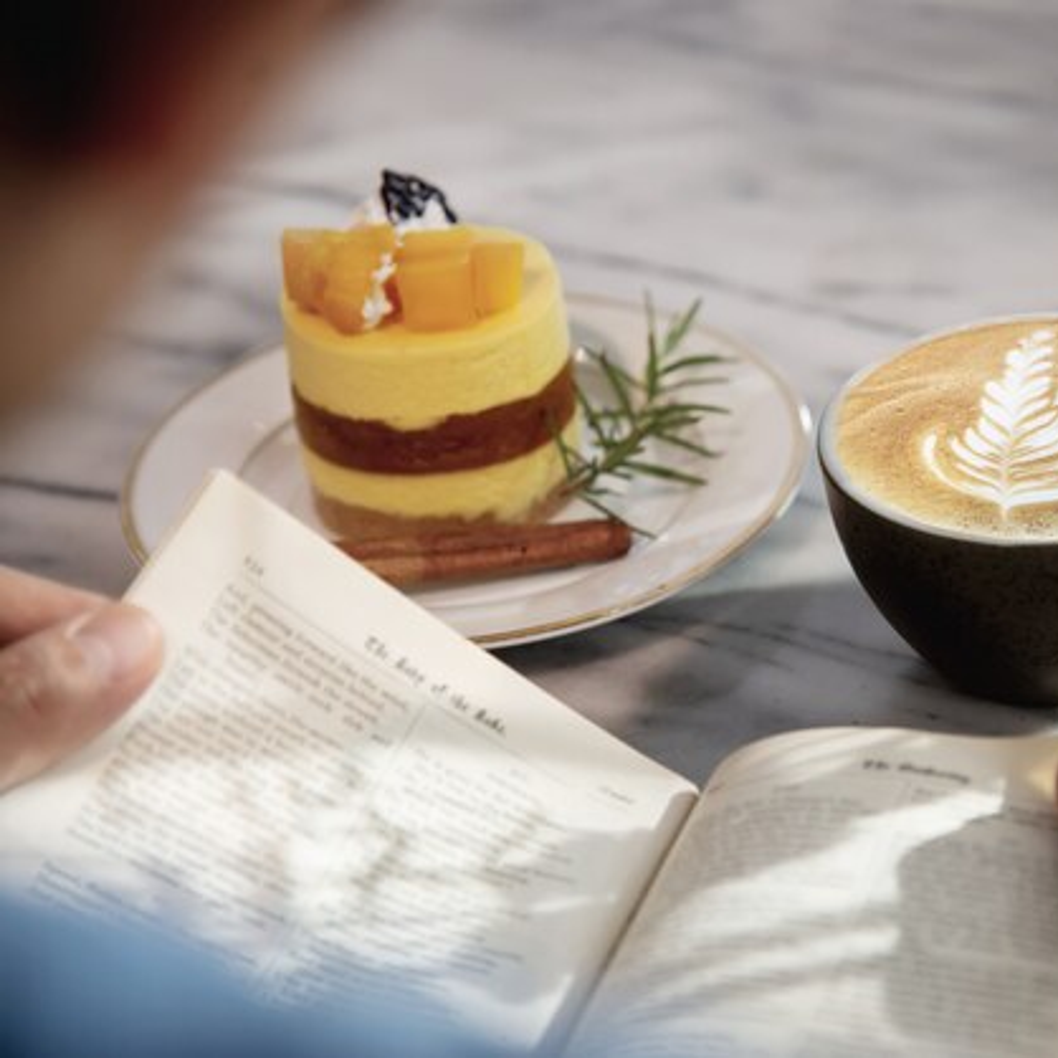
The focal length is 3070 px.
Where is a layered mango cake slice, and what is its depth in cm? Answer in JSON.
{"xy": [426, 368], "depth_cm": 75.8}
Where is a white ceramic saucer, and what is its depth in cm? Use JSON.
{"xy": [527, 601], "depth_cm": 74.5}
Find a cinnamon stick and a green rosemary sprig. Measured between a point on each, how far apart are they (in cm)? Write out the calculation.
Cinnamon stick: pixel (492, 550), depth ≈ 75.4 cm
Green rosemary sprig: pixel (641, 416), depth ≈ 80.1 cm
Difference across the image ≈ 4.9 cm
Depth difference = 80.1 - 75.4 = 4.7 cm
Straight-line distance = sqrt(difference across the image^2 + depth difference^2) = sqrt(4.9^2 + 4.7^2) = 6.8 cm
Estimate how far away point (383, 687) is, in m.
0.652
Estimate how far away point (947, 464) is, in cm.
68.3
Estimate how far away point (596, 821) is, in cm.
64.5
